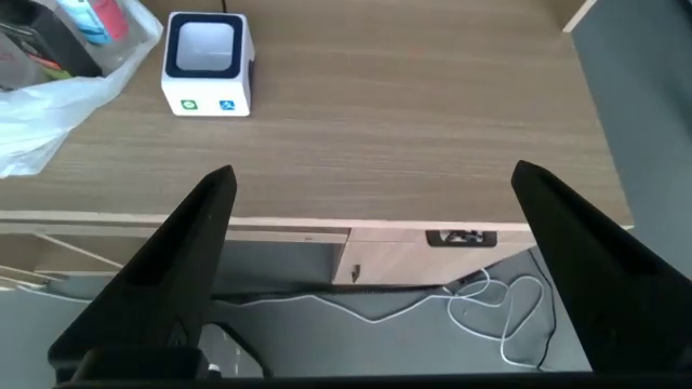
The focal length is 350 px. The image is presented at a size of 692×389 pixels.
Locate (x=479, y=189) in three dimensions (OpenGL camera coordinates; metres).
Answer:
(0.173, 0.005, -0.456)

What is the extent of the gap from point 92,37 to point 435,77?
0.446 metres

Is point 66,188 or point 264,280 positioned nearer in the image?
point 66,188

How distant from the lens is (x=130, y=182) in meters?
0.400

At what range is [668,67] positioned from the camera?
5.254ft

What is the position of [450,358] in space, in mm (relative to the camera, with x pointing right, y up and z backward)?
(322, -509, -1081)

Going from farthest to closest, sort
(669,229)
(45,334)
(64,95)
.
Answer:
1. (669,229)
2. (45,334)
3. (64,95)

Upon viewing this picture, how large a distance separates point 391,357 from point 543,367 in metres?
0.490

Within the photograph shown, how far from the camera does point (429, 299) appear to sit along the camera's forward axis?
1.143 meters

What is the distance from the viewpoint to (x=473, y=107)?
0.504 meters

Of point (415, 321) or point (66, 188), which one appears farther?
point (415, 321)

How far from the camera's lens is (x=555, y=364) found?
43.86 inches

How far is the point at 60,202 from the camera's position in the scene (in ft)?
1.252

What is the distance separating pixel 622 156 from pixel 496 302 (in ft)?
2.631

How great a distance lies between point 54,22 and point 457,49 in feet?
1.699

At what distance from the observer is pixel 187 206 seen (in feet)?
0.321

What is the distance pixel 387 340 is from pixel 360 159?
809mm

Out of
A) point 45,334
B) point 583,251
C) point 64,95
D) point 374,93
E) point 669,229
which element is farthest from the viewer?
point 669,229

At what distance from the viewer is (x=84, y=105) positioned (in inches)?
16.21

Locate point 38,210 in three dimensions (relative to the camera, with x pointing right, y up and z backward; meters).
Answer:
(-0.332, -0.018, -0.376)

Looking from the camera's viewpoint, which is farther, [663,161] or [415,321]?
[663,161]

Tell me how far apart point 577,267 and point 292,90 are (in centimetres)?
43.8

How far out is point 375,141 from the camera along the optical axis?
0.463 metres
